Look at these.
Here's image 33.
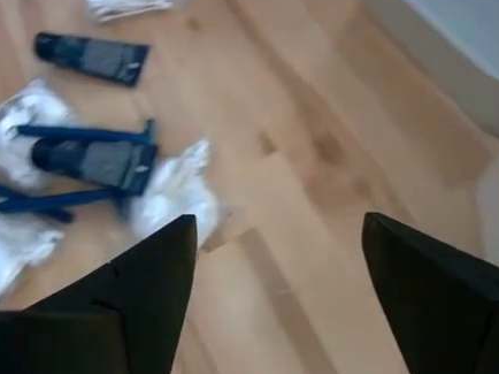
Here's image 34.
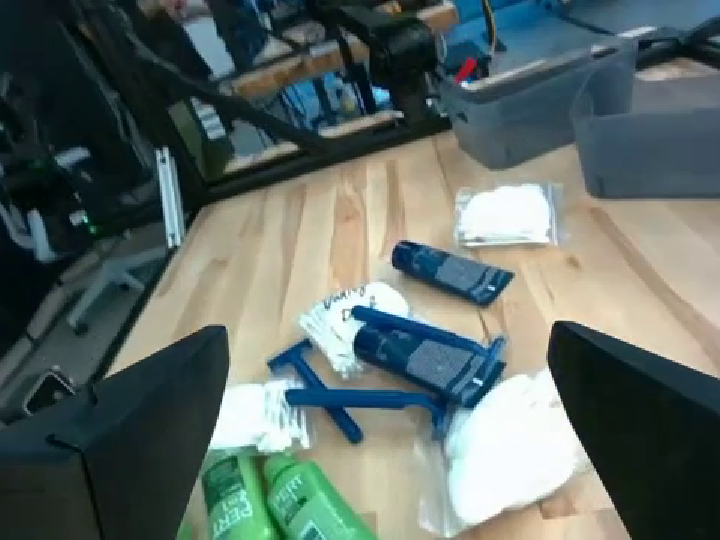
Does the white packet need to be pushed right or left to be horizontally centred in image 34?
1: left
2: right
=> 1
